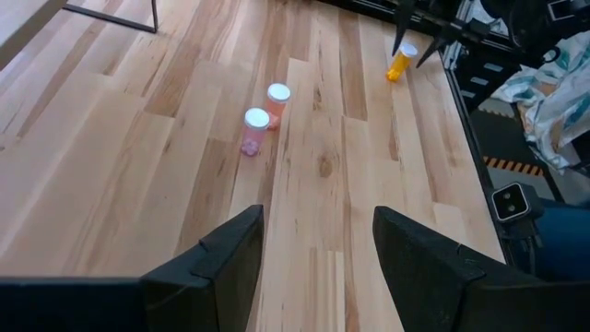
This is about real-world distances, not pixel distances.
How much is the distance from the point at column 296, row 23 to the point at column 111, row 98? 34 cm
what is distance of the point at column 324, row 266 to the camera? 32 cm
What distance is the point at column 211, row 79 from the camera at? 42 cm
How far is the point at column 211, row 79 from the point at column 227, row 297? 40 cm
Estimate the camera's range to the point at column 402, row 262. 8 cm
